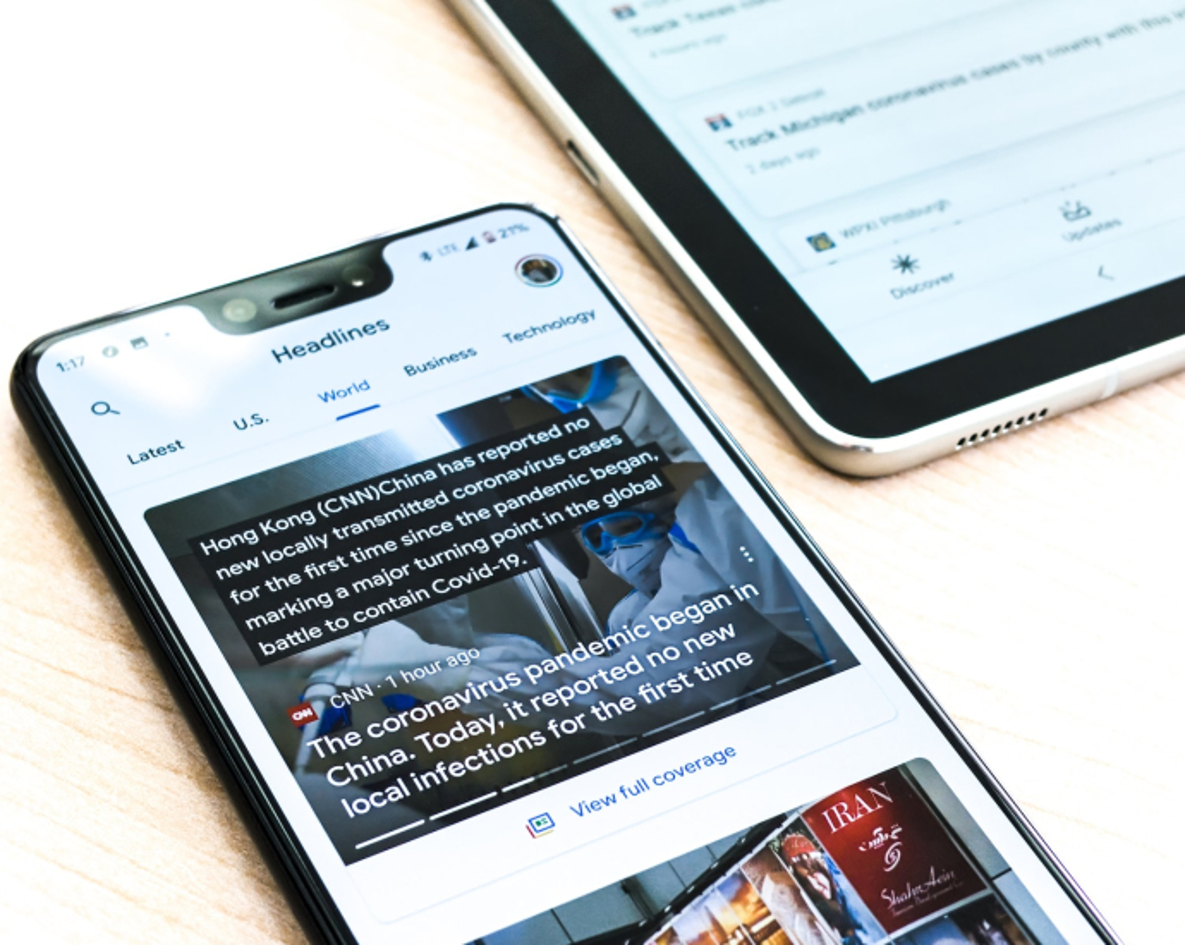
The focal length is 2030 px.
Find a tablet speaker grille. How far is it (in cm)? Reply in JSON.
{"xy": [1002, 430], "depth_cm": 27.8}
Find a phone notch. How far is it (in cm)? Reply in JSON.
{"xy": [297, 291], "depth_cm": 27.6}
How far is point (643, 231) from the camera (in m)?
0.294
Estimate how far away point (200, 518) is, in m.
0.254
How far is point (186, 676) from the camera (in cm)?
24.1
